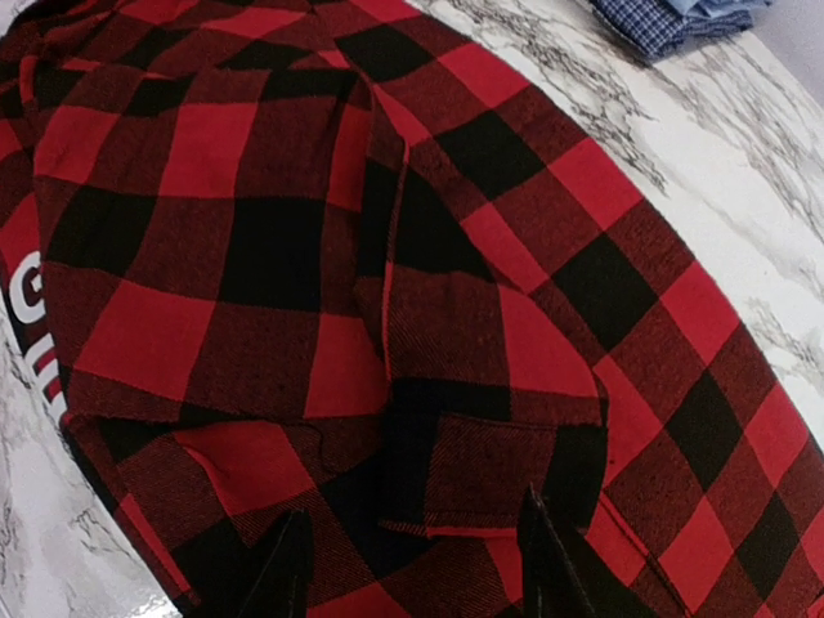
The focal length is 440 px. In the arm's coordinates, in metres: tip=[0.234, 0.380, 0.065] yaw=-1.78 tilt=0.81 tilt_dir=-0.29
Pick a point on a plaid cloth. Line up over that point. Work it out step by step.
Plaid cloth: pixel (348, 283)
Where the gripper would land: (397, 515)
Error right in the image ≈ -0.016 m
Error up in the image ≈ 0.073 m
Image right, in the arm's axes = (cos(yaw), sin(yaw)) = (cos(-1.78), sin(-1.78)) = (-0.208, -0.978)
Image up, in the arm's axes = (-sin(yaw), cos(yaw)) = (0.978, -0.208)
Move = error right * image right + error up * image up = -0.016 * (-0.208, -0.978) + 0.073 * (0.978, -0.208) = (0.075, 0.000) m
Target = tip + move = (0.234, 0.380) + (0.075, 0.000) = (0.309, 0.380) m
Distance to move = sqrt(0.075^2 + 0.000^2) = 0.075 m
Lined up to begin with (within 0.02 m)? 0.075 >= 0.02, so no
